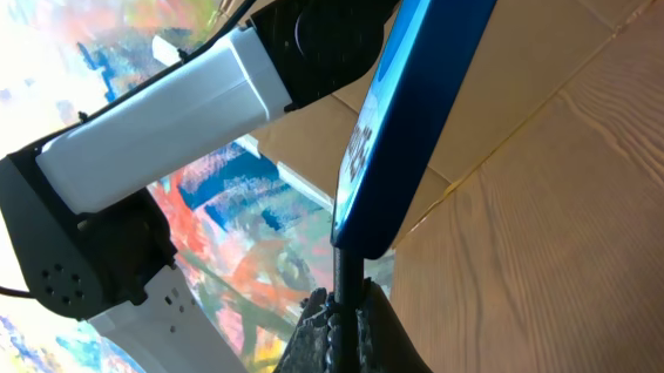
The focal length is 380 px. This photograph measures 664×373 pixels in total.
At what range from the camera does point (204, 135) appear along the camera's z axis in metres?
0.231

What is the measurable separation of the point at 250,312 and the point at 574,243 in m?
0.968

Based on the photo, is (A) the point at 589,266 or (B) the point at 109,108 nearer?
(B) the point at 109,108

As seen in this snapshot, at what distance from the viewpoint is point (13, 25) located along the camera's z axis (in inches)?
34.30

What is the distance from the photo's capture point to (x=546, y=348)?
1.174 ft

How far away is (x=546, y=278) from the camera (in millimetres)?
413

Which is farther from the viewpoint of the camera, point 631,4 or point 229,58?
point 631,4

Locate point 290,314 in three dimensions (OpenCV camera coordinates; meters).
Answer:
(-0.122, 0.377, 1.129)

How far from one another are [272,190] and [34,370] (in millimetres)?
1245

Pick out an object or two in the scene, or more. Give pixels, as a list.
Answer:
- charger [345,270]

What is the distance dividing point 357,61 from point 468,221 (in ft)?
1.742

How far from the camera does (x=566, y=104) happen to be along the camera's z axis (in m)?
0.613

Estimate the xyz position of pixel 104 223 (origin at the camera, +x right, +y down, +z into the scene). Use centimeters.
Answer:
(-16.6, 2.7, 28.0)

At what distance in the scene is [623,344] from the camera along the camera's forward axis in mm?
297

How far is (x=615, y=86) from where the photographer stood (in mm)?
524

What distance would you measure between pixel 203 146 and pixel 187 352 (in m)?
0.184

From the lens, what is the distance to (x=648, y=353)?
0.278 m

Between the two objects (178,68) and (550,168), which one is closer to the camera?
(178,68)
